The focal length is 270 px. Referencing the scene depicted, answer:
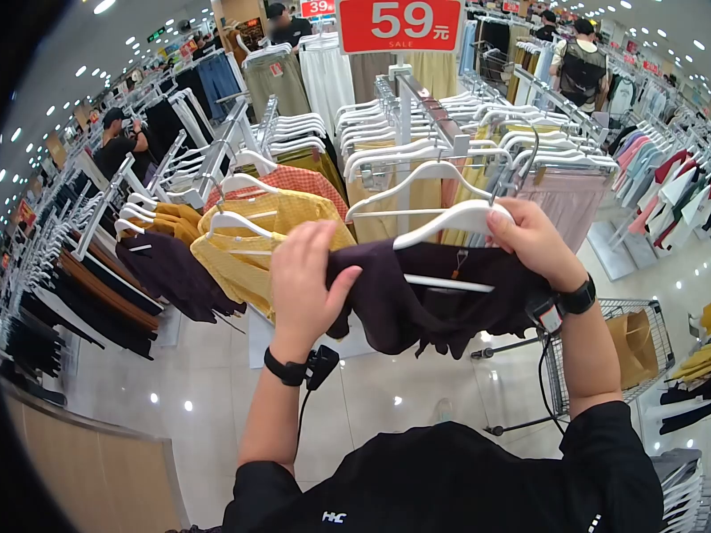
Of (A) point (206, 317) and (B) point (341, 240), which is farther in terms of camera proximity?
(A) point (206, 317)

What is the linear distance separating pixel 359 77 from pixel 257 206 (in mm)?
1713

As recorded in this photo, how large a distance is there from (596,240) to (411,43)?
7.544ft

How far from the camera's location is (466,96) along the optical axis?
94.2 centimetres

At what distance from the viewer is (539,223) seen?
0.239 metres

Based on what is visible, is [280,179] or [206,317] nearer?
[280,179]

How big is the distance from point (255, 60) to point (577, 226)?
2.165 metres

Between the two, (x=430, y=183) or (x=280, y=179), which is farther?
(x=430, y=183)

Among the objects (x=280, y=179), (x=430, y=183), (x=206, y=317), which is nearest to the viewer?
(x=280, y=179)

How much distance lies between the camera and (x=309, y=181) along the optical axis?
0.680 meters

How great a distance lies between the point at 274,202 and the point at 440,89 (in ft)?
6.251

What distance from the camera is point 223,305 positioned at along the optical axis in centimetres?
105.0

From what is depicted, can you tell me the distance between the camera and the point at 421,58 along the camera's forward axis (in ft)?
5.035

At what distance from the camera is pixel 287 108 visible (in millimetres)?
1807

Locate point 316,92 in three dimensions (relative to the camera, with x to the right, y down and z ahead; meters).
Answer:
(-0.352, -1.335, 1.783)

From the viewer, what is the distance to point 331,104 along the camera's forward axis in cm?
190.4

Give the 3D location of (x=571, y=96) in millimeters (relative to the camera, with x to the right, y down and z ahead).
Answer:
(1695, -1426, 1359)

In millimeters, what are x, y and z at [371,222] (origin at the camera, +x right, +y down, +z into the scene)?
(69, -188, 1166)

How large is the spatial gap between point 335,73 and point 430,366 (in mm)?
2115

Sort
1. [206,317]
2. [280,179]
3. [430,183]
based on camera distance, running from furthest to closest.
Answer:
[206,317] > [430,183] > [280,179]

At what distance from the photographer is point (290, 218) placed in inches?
25.52

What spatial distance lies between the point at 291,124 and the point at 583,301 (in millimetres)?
1054

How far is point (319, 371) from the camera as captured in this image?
0.367 meters
